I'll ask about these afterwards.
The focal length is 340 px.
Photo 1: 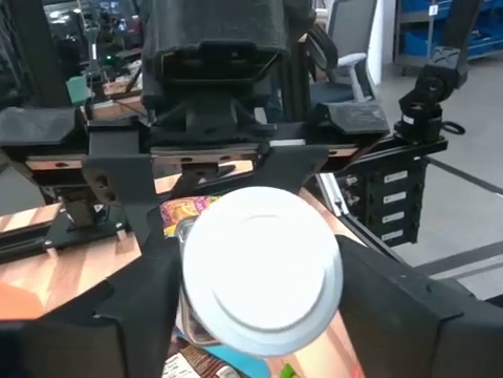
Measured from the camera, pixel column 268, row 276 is 9.1 centimetres away.
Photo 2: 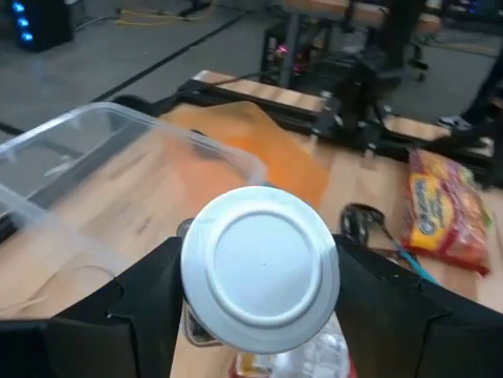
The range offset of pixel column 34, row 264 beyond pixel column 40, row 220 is 12.1 centimetres.
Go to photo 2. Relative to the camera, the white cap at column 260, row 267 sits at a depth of 9.0 centimetres.
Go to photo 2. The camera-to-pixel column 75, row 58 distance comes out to 305.3 centimetres.
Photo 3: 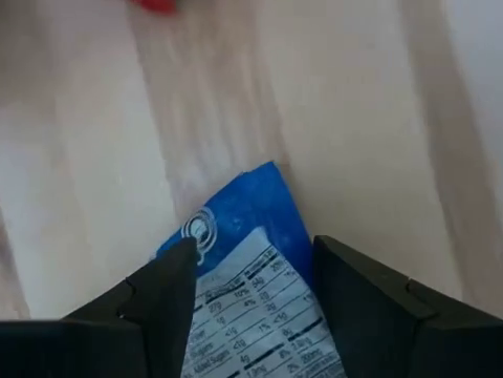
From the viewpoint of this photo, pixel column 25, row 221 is 14.9 centimetres away.
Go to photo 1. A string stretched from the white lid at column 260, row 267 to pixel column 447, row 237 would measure 193.6 centimetres.
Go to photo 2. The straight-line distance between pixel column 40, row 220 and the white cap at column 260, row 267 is 26.9 centimetres.
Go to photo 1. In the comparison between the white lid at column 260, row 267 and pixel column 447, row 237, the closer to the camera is the white lid at column 260, row 267.
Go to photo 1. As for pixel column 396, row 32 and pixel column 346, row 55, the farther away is pixel column 396, row 32.
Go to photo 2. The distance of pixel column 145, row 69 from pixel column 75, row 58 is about 73.5 centimetres.
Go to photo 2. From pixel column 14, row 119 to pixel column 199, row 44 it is 196.5 centimetres.
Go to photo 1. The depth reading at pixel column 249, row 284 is 9.0 centimetres.
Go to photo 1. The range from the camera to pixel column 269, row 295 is 8.9 centimetres.
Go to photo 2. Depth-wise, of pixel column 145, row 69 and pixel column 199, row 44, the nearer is pixel column 145, row 69.
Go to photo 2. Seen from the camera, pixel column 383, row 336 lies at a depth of 7.5 centimetres.
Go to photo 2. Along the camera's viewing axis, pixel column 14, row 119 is 220.1 centimetres out.
